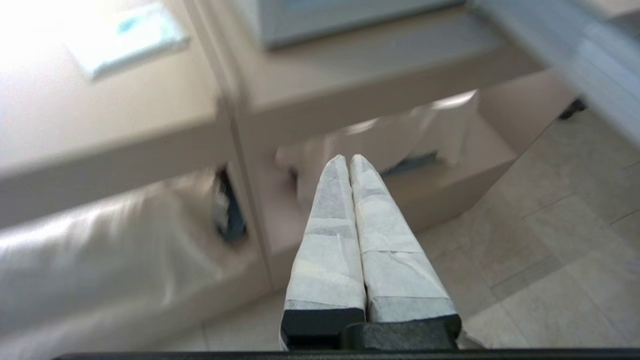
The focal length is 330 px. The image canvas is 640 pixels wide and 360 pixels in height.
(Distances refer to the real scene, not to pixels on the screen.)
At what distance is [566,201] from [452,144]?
964mm

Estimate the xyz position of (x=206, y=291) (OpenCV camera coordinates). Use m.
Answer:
(-0.292, 0.275, 0.825)

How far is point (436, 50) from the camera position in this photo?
46.7 centimetres

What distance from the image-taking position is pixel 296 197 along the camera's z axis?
888mm

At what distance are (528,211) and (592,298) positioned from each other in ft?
1.279

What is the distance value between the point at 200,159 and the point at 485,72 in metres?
0.473

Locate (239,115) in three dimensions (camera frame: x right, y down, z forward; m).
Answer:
(-0.099, -0.081, 0.390)

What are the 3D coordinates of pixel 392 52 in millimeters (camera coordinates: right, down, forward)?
(99, -184, 457)

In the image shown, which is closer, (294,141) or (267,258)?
(294,141)

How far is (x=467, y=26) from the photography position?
505 mm

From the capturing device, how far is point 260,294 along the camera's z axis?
1.062 metres

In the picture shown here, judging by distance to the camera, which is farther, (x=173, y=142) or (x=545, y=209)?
(x=545, y=209)

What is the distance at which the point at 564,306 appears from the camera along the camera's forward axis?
1.229m

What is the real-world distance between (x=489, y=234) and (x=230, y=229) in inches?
42.18

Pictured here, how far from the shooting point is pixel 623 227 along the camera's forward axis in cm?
140.9

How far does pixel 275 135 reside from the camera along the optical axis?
45.7 centimetres

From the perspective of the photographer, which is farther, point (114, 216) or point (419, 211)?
point (419, 211)

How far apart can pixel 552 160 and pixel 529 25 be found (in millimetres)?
1423

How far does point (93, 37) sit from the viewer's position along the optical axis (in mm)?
419

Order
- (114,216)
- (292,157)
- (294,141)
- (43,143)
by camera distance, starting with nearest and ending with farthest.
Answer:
(43,143) → (294,141) → (114,216) → (292,157)

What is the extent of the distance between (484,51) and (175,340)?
1.141m

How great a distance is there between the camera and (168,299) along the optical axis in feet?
2.413

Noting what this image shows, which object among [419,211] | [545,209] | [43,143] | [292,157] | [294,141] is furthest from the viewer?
[545,209]
